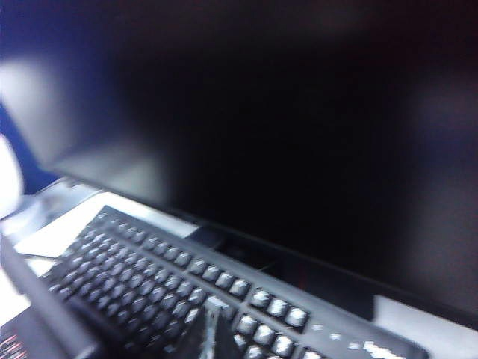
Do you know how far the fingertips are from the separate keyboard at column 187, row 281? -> Approximately 28.7 centimeters.
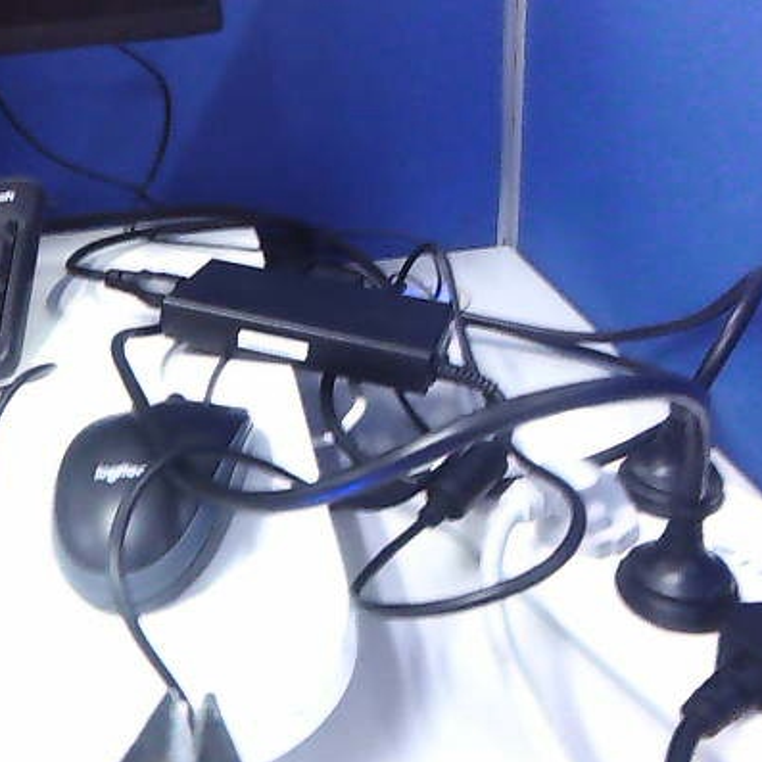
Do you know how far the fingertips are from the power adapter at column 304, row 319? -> Approximately 30.7 centimeters.
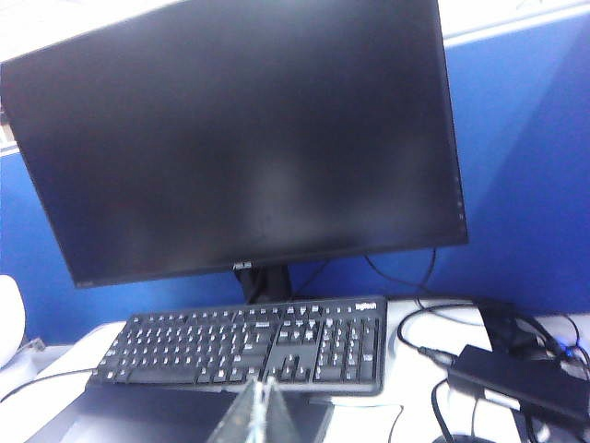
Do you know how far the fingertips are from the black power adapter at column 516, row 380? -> Approximately 43.0 centimeters.
